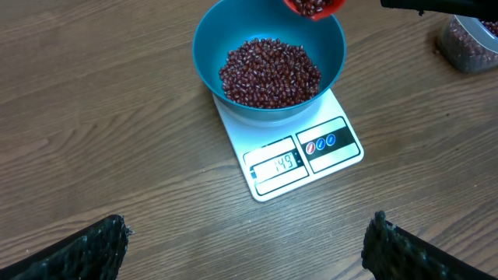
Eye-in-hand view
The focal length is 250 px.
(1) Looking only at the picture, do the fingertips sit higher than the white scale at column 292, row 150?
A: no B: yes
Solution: A
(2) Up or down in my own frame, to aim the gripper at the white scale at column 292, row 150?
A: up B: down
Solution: B
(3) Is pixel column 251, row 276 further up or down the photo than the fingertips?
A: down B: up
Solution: A
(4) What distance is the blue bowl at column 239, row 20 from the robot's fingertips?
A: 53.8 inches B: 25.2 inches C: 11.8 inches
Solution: C
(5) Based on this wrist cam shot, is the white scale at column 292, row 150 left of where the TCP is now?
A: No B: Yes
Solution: A
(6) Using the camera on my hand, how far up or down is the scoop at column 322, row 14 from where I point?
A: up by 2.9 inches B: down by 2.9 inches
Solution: A
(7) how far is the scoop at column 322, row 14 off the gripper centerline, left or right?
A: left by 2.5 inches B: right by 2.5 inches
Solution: B
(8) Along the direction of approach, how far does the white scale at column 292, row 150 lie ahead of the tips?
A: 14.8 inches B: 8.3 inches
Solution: B
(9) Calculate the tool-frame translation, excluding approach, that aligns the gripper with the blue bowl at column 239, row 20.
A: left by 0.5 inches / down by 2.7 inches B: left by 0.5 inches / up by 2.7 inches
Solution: B
